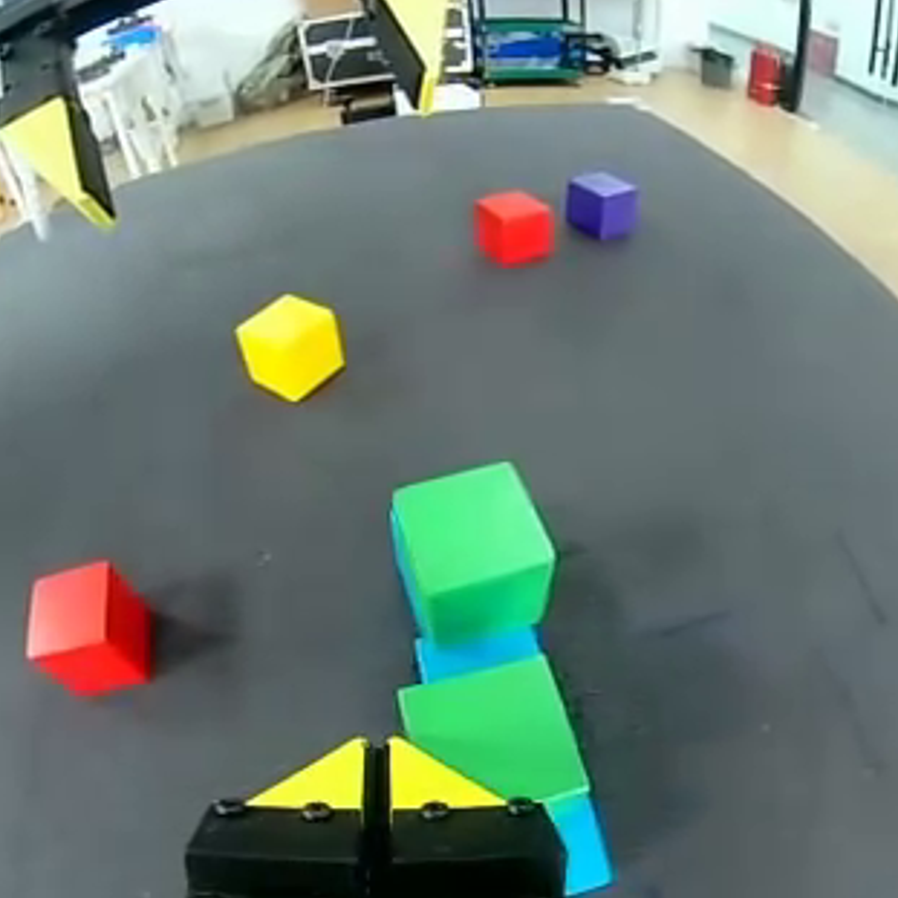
Query: Is the green cube at (474, 552) too wide to fit between the fingers when they open to 20 millimeters? Reply YES or NO.
Result: YES.
Query: I need the yellow cube at (287, 342) at the purple cube at (602, 200). Do I move it left or right in the picture?
Result: right
Query: Taking the yellow cube at (287, 342) as the reference, is the green cube at (474, 552) closer or farther from the camera's point of view?
Result: closer
Query: which way would the red cube at (88, 625) have to go, left or right, to be in the middle of the frame horizontally?
Result: right
Query: On screen, is the purple cube at (602, 200) positioned down or up compared with the red cube at (88, 625)?
Result: up
Query: The gripper's maximum opening is 90 millimeters. Is the yellow cube at (287, 342) too wide to go between the fingers? Reply YES or NO.
Result: NO.
